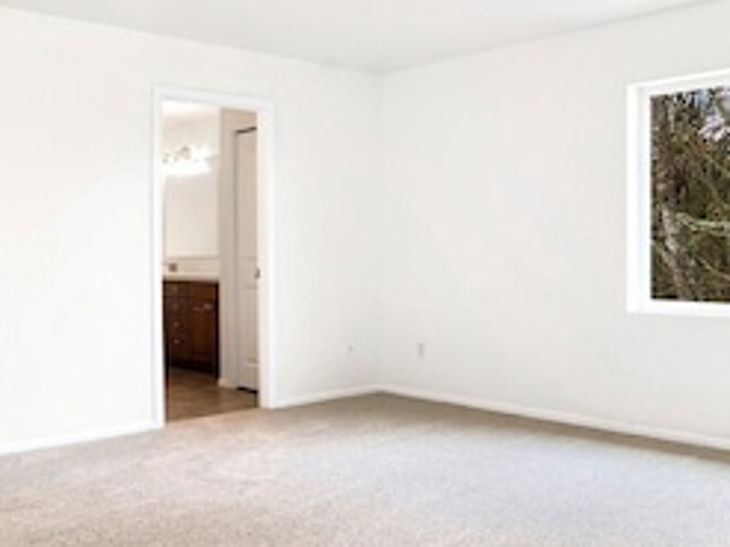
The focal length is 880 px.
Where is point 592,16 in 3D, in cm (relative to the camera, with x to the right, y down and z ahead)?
(136, -152, 509)

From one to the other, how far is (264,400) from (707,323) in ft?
10.1

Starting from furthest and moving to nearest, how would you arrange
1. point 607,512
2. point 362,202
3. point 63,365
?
1. point 362,202
2. point 63,365
3. point 607,512

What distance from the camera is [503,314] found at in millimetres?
5948

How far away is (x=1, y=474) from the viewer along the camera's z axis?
15.1ft

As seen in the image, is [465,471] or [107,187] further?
[107,187]

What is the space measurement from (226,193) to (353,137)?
1.35m

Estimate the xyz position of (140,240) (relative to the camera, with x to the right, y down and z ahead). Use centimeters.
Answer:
(-136, -20, 560)

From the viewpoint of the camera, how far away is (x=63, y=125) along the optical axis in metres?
5.28

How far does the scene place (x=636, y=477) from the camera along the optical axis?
421 cm

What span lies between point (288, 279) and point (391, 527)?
301 cm

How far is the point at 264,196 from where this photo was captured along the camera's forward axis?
6.27 m

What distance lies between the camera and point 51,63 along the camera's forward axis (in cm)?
524

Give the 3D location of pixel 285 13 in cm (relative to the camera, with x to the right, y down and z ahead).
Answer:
(-44, -150, 511)

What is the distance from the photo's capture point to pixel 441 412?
19.6ft

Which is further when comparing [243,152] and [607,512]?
[243,152]

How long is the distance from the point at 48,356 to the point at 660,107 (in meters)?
3.88

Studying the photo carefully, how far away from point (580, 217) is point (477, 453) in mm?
1674

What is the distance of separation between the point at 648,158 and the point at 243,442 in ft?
9.69

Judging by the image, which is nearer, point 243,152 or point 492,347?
point 492,347

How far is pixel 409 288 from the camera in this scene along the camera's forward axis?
6.64m

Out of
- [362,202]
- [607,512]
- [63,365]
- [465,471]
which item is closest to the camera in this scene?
[607,512]

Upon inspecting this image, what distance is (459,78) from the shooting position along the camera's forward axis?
6206mm
